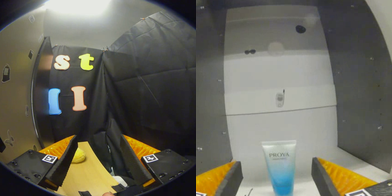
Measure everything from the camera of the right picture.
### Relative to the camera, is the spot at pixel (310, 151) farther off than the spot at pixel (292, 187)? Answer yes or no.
Yes

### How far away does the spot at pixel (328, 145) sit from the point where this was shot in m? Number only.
0.476

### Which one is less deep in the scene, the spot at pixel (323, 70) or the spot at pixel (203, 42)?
spot at pixel (203, 42)

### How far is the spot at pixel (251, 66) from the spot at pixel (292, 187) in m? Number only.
0.402

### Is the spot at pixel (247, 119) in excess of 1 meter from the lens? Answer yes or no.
No

